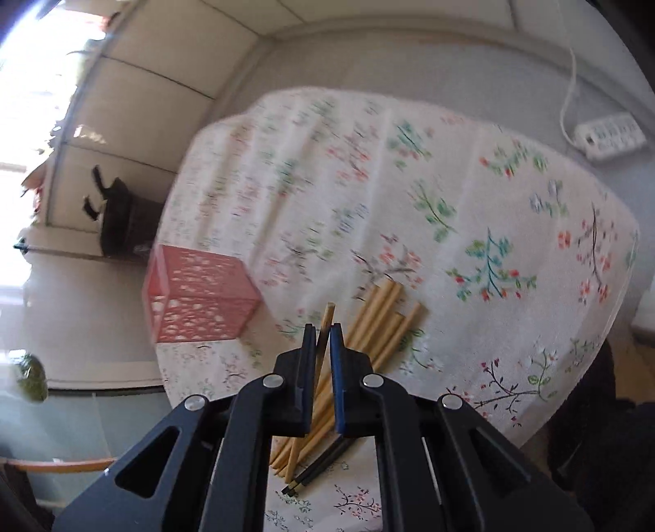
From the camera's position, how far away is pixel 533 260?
0.111 meters

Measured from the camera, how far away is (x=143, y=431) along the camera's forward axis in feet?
1.185

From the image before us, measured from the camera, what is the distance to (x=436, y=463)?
54 millimetres

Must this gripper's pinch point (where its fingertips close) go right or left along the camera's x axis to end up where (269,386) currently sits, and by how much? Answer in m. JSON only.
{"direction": "left", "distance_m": 0.018}

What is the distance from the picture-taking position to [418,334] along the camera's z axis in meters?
0.154

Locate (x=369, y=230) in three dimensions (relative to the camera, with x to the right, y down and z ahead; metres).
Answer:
(0.034, -0.030, 0.183)

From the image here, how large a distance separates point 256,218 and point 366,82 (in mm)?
528

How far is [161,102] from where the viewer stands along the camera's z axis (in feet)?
2.431

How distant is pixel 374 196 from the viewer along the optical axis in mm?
182

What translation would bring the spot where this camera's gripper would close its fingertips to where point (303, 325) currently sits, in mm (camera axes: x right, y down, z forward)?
(-18, 10, 83)

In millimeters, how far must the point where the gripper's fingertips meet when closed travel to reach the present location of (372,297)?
60

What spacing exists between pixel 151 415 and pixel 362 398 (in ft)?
1.974

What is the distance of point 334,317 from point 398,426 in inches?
5.41

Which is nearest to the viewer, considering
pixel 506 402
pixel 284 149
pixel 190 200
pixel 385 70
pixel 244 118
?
pixel 506 402

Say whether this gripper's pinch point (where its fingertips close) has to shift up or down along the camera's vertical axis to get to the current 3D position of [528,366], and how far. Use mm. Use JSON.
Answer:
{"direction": "down", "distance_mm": 20}

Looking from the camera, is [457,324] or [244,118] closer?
[457,324]

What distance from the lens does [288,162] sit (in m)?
0.240

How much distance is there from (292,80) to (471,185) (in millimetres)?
871

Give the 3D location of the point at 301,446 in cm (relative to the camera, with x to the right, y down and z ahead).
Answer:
(-2.1, 16.3, 19.2)

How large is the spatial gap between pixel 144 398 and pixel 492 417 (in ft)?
2.122

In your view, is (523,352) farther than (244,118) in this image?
No

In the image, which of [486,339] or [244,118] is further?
[244,118]

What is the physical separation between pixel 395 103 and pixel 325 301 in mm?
182

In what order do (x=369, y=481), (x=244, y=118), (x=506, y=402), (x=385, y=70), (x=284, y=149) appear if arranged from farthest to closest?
(x=385, y=70) > (x=244, y=118) > (x=284, y=149) > (x=369, y=481) > (x=506, y=402)

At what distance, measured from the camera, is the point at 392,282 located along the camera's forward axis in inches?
6.62

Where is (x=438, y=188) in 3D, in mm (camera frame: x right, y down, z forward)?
(78, -56, 153)

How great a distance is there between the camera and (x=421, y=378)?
0.147 metres
